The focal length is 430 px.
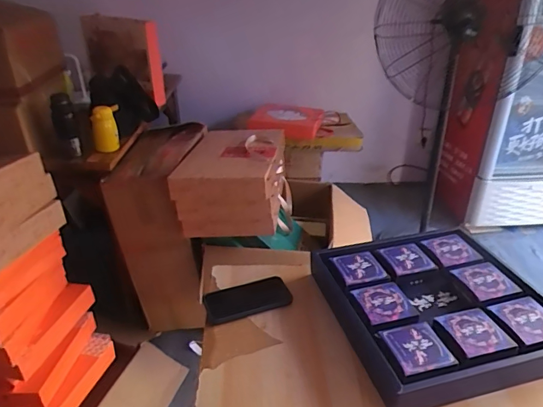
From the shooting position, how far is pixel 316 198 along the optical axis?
6.373 feet

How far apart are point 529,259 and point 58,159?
2328 mm

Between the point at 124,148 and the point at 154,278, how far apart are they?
515mm

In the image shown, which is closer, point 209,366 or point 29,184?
point 209,366

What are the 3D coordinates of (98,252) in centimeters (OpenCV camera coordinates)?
(-98.9, 27.7, 246.1)

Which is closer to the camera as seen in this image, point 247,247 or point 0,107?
point 0,107

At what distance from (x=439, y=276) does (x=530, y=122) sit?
192.9 cm

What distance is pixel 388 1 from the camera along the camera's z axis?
5.764 ft

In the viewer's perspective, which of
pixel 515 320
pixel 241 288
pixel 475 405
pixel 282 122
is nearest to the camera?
pixel 475 405

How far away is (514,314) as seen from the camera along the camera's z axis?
715 millimetres

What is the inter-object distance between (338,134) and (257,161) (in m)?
1.239

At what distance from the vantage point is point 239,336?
739 millimetres

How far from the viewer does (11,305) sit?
1130 millimetres

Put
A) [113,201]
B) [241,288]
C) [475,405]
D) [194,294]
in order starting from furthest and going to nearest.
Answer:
[194,294] > [113,201] > [241,288] > [475,405]

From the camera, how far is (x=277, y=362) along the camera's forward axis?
697 millimetres

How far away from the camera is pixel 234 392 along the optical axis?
2.115 ft

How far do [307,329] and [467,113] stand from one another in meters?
2.178

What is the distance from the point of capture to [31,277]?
118.8cm

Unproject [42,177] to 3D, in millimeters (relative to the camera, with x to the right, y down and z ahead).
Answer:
(-651, -73, 1230)

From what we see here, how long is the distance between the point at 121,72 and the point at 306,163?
3.650 feet

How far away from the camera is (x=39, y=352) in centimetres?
122.0

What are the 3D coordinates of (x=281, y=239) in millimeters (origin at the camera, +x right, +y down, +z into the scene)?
(37, 138, 1674)

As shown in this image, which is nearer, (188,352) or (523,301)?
(523,301)
